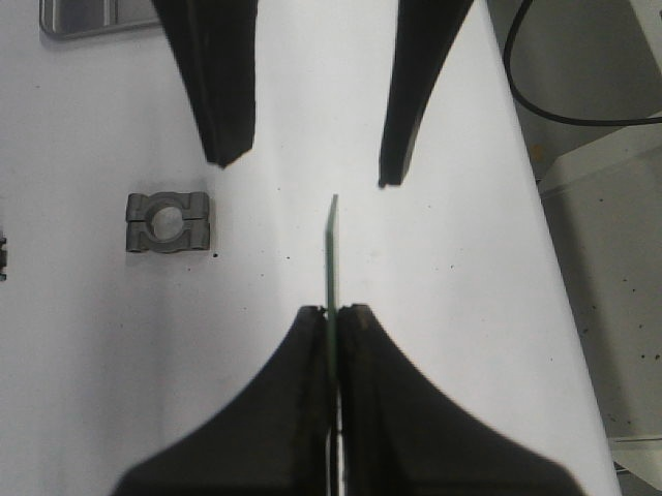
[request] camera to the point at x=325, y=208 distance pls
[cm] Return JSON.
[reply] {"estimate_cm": 33.4}
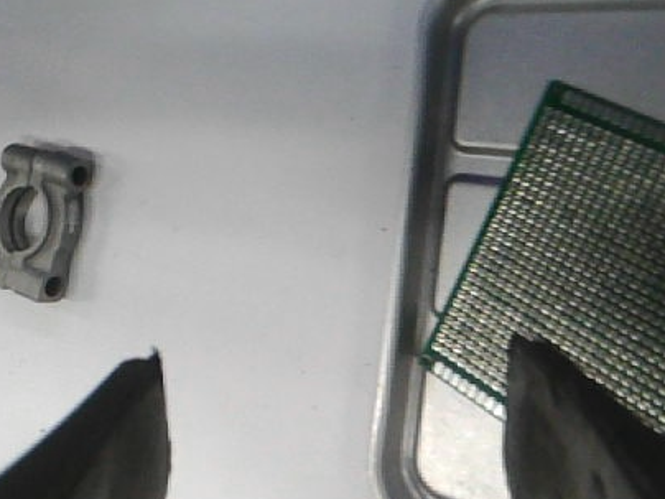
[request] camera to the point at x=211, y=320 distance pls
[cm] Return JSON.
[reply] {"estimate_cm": 25.7}
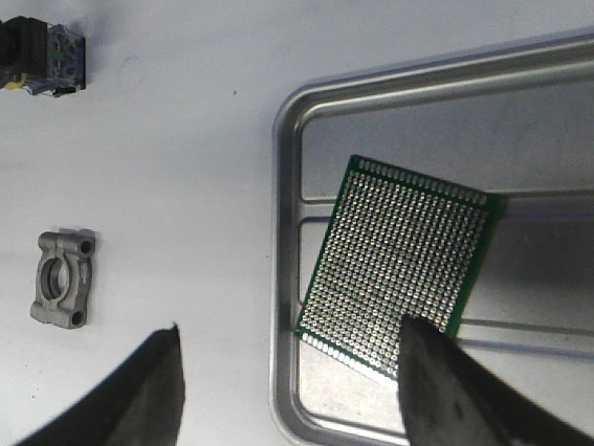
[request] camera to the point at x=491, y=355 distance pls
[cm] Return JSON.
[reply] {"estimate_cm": 18.1}
